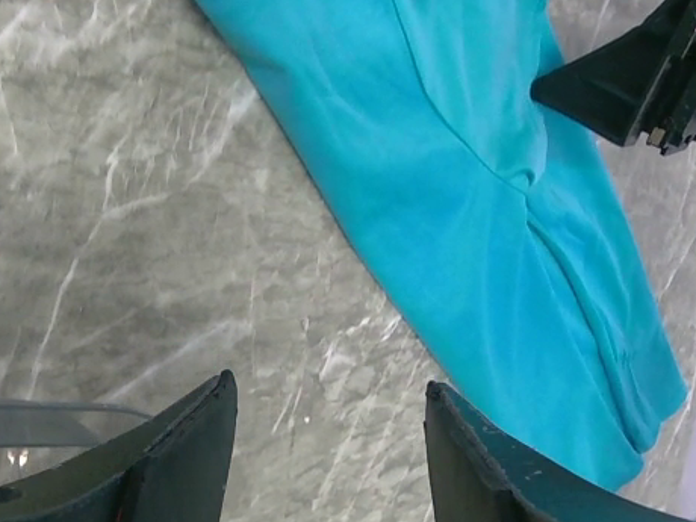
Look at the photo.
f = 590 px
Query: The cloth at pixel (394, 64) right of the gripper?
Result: yes
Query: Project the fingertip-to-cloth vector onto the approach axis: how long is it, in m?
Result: 0.218 m
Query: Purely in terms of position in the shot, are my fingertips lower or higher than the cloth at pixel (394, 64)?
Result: lower
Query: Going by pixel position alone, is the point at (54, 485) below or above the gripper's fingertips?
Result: below
